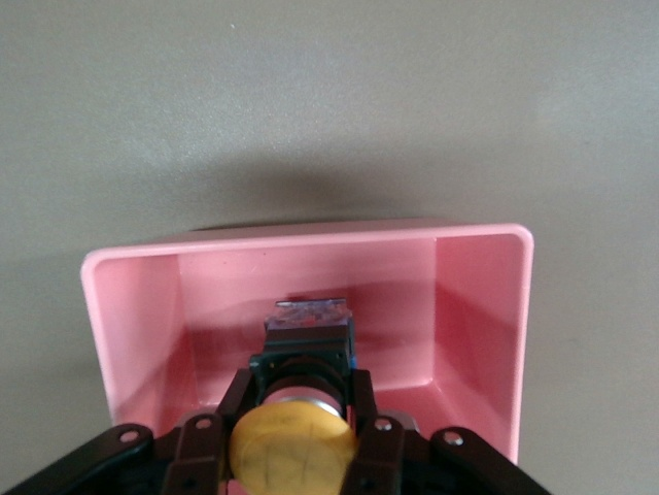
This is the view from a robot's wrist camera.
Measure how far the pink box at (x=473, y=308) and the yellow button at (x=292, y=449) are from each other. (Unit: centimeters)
Close to 10.2 cm.
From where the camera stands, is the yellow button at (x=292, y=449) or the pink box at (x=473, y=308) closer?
Closer: the yellow button
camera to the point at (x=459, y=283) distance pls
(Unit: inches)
About 7.3 in.
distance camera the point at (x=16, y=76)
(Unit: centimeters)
Looks like 16.9 cm.
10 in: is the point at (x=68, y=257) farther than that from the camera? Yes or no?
no
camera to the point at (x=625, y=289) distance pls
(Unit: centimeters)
Somewhere near 22.4 cm.
